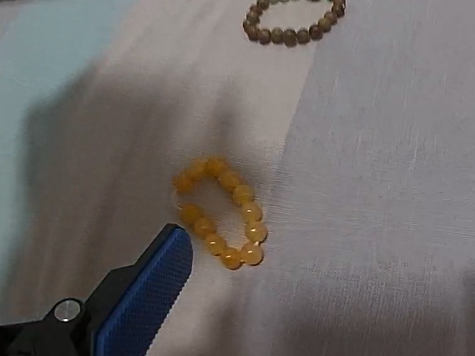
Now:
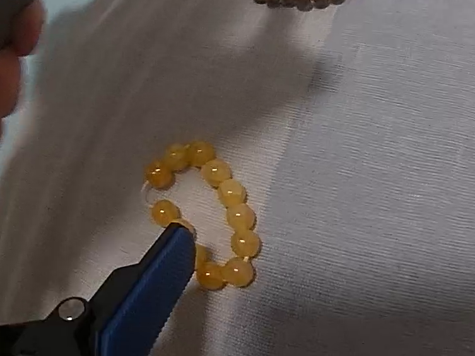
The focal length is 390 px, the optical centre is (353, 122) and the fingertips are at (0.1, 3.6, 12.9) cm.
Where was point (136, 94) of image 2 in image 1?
[159, 120]
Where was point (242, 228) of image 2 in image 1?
[252, 220]
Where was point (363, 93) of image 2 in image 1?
[341, 114]
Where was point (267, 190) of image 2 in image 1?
[270, 192]
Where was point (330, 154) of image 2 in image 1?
[316, 163]
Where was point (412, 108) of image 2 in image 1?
[380, 126]
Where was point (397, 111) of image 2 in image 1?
[368, 128]
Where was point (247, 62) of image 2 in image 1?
[247, 91]
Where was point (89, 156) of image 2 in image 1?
[124, 171]
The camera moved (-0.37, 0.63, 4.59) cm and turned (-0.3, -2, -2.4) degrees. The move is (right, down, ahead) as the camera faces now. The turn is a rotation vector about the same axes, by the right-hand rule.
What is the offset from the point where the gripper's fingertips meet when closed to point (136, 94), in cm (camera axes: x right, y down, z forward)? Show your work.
Same point in image 1: (159, 120)
Lens distortion: too large to triangulate
Depth by eye: about 15.6 cm
Right of the camera: about -9.8 cm
Down from the camera: about -1.2 cm
Offset = (right, down, depth) - fingertips = (-9.8, -1.2, 15.6) - (0.1, 3.6, 12.9) = (-9.9, -4.8, 2.7) cm
If I closed now, would that point be between the fingertips? no
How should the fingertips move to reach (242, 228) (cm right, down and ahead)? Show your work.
Same point in image 1: (252, 220)
Lens distortion: small
Without the rotation = (252, 220) rotated by (0.3, 2, 2.4) degrees = (263, 213)
Shift in x = 263 - 242 = 21 px
Pixels from centre = 263 - 353 = -90 px
Depth = (focal length * move right - pixels from centre * move ahead) / shift = (390 * (-0.37) - (-90) * 4.59) / 21 = (-144.3 - (-413.1)) / 21 = 268.8 / 21 = 12.8 cm
Right of the camera: about -3.9 cm
Down from the camera: about 3.7 cm
Offset = (right, down, depth) - fingertips = (-3.9, 3.7, 12.8) - (0.1, 3.6, 12.9) = (-4.0, 0.1, -0.1) cm
If I closed now, would that point be between the fingertips? maybe
